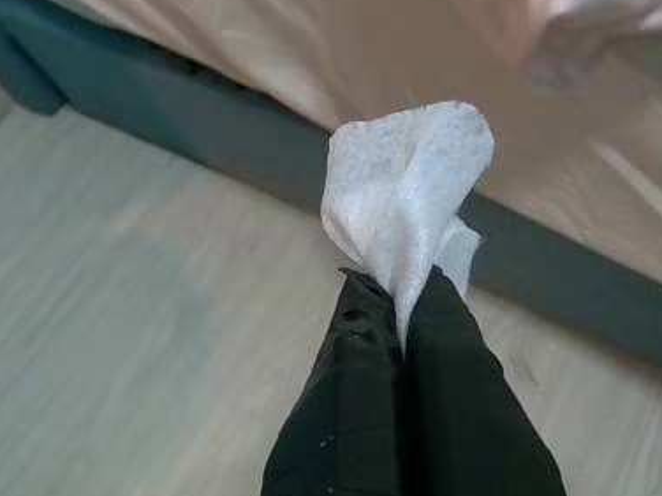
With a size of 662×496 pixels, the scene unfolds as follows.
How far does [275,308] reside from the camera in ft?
2.49

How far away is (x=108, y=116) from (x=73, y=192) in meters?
0.10

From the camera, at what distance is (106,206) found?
0.86 m

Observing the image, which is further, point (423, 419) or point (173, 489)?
point (173, 489)

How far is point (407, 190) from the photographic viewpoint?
0.318 ft

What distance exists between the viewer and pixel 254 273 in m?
0.78

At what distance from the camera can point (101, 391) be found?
752 millimetres

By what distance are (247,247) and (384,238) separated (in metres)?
0.71

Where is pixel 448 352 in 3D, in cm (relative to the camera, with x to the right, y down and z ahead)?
(1.3, 1.1, 7.9)

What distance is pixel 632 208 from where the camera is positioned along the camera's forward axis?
43.0 centimetres

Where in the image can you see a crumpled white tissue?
(405, 196)

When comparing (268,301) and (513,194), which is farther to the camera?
(268,301)

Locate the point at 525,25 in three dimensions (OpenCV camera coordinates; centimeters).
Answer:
(6.5, -7.5, 24.0)

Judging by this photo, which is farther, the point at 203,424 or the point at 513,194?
the point at 203,424

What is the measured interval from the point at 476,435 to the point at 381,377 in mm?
11

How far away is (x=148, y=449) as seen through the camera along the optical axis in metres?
0.71

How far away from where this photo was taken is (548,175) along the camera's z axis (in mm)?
446

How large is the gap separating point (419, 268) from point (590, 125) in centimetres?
34.1
